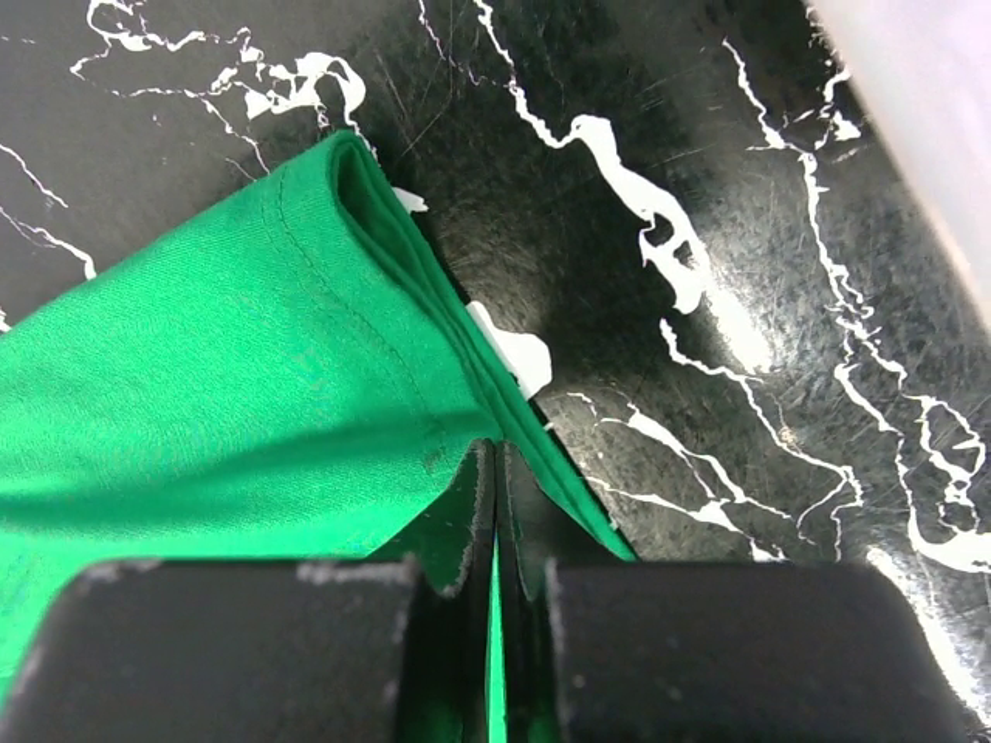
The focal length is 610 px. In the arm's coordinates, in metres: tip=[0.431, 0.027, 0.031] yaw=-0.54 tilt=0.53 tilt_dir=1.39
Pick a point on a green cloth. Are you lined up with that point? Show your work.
Green cloth: at (267, 387)
Where the gripper would land: (505, 431)
Offset right in the image ≈ -0.067 m
Offset up in the image ≈ 0.009 m
Image right, in the arm's axes = (cos(yaw), sin(yaw)) = (cos(-0.54), sin(-0.54)) = (0.858, -0.514)
Image up, in the arm's axes = (-sin(yaw), cos(yaw)) = (0.514, 0.858)
Move = offset right * image right + offset up * image up = -0.067 * (0.858, -0.514) + 0.009 * (0.514, 0.858) = (-0.053, 0.042) m
Goal = tip + move = (0.431, 0.027) + (-0.053, 0.042) = (0.378, 0.069) m
Distance to move = sqrt((-0.053)^2 + 0.042^2) = 0.068 m
Lined up (within 0.02 m)? 0.068 >= 0.02, so no
